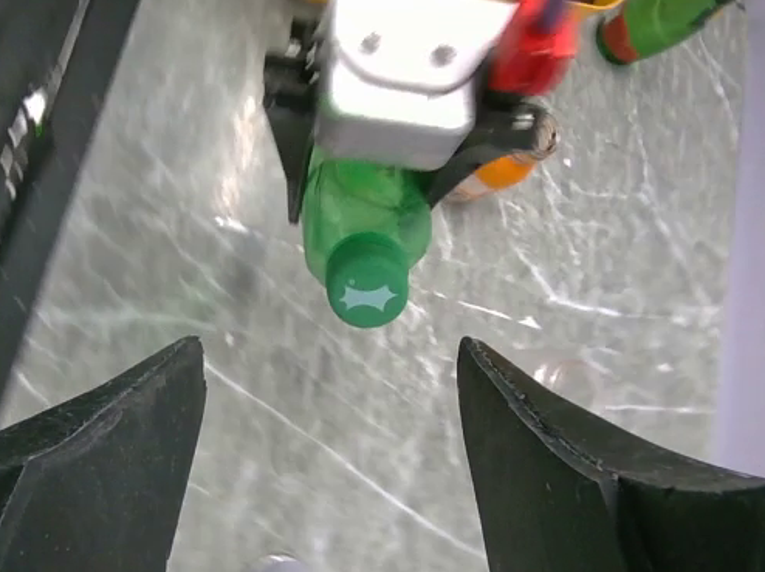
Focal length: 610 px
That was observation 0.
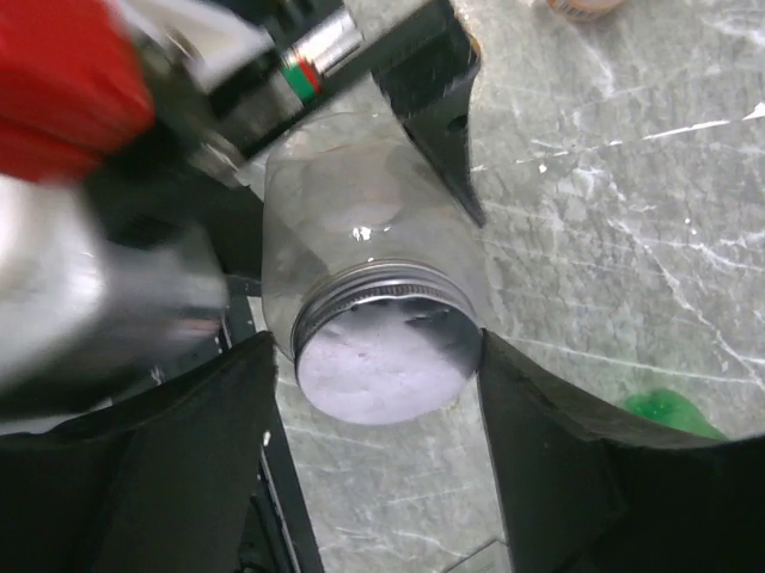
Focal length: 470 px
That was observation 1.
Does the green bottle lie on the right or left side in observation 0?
right
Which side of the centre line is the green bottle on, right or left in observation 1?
right
